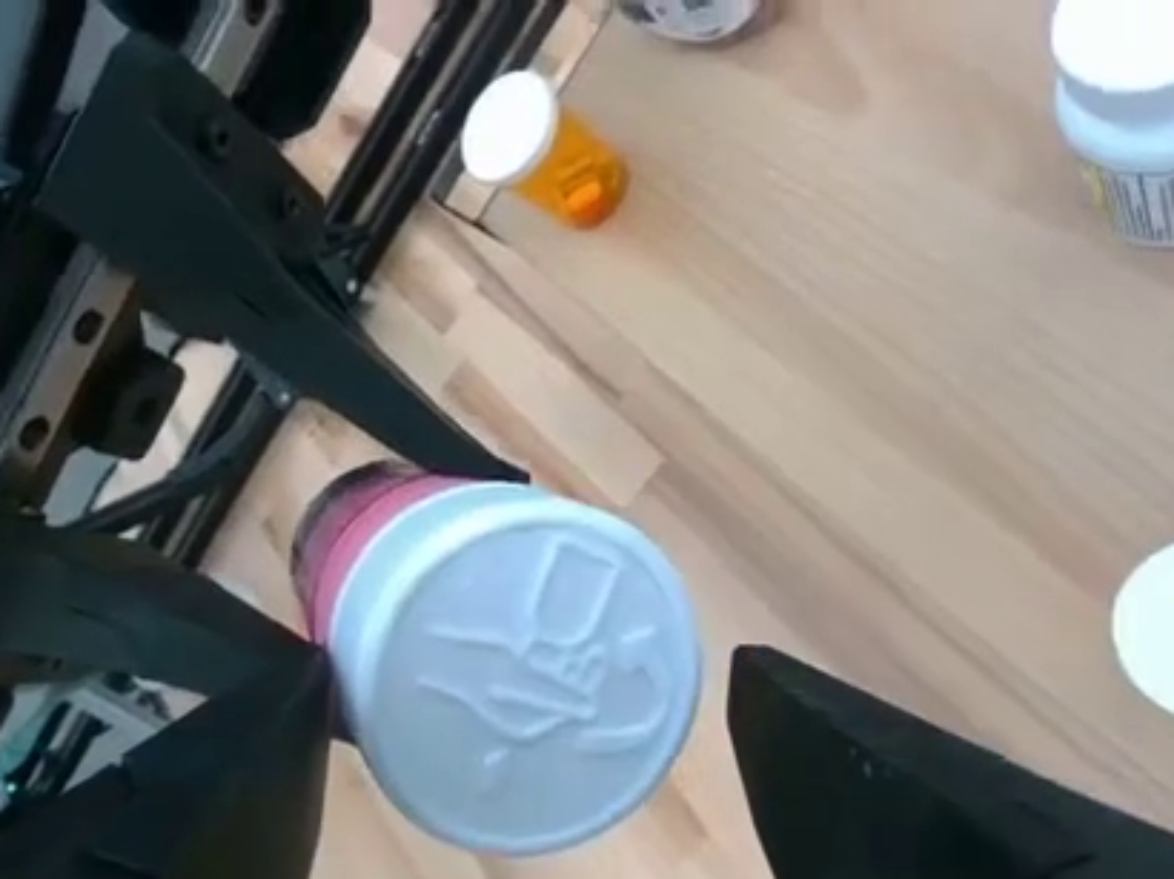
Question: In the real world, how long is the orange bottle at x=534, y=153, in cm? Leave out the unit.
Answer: 7.4

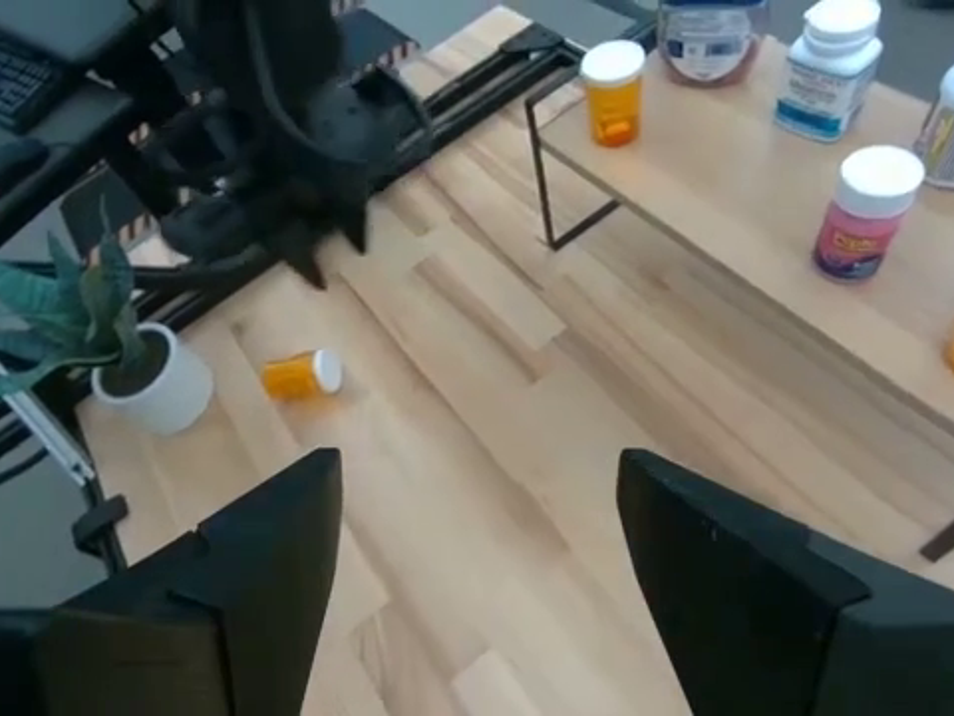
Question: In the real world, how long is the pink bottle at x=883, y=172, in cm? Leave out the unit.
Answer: 7.9

